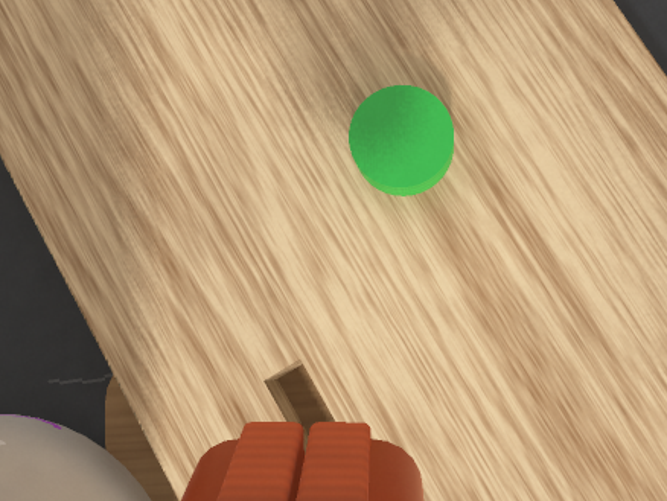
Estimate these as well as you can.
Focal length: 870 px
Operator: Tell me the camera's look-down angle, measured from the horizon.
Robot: ~80 deg
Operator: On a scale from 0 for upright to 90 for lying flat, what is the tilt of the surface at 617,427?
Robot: ~90 deg
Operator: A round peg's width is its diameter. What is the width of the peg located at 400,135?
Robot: ~22 millimeters
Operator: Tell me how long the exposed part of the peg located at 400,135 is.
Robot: ~10 millimeters
